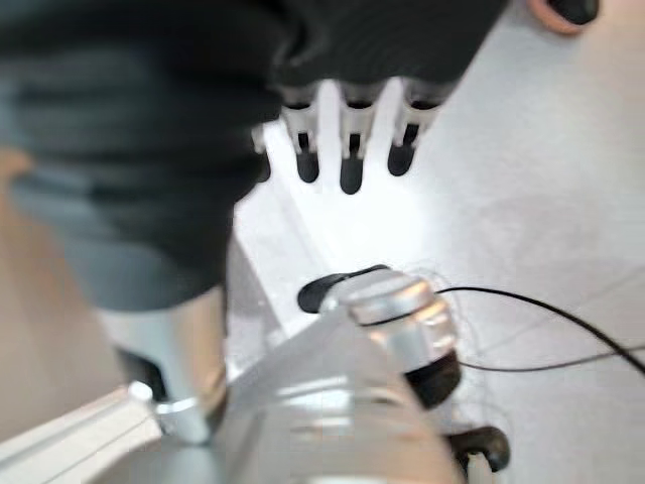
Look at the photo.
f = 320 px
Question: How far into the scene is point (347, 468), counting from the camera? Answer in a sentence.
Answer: Measured from the camera, point (347, 468) is 75mm away.

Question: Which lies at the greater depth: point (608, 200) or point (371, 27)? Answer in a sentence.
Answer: For point (608, 200) versus point (371, 27), the deeper object is point (608, 200).

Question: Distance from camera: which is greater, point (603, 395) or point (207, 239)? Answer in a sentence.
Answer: Of point (603, 395) and point (207, 239), the one with the larger depth is point (603, 395).

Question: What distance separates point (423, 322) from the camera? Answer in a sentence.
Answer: The distance between the lens and point (423, 322) is 274mm.

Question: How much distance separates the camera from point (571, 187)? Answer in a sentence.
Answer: Seen from the camera, point (571, 187) lies at a depth of 600mm.

